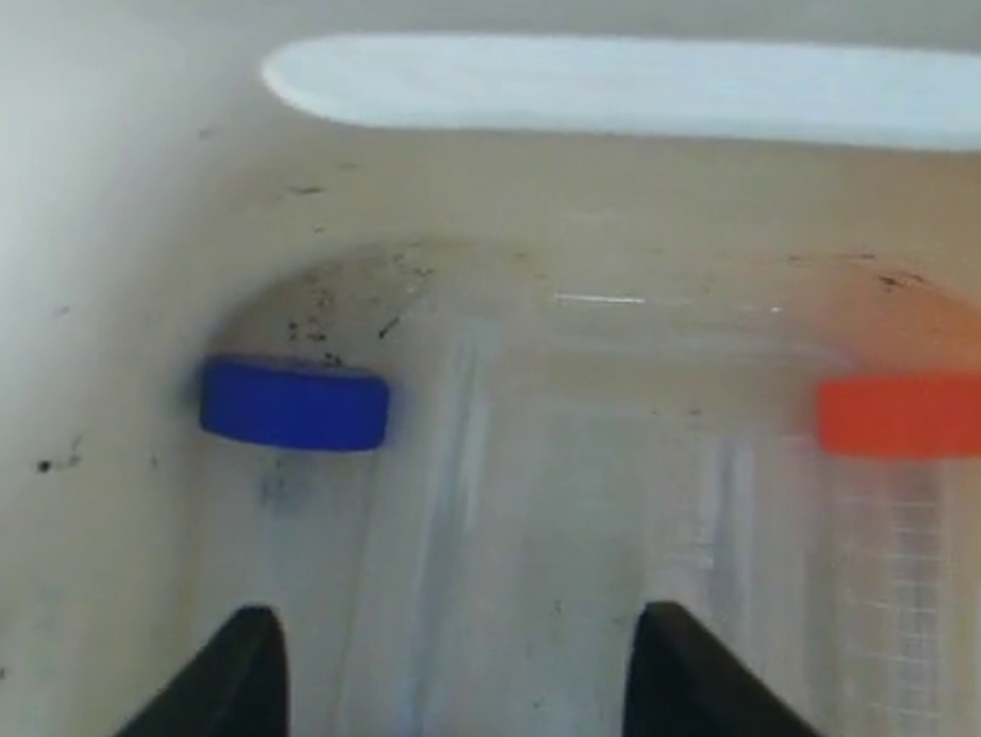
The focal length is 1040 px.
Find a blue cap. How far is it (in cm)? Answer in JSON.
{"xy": [281, 404], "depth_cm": 18.5}
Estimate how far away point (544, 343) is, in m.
0.185
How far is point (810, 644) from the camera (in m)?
0.182
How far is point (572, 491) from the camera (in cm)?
18.6
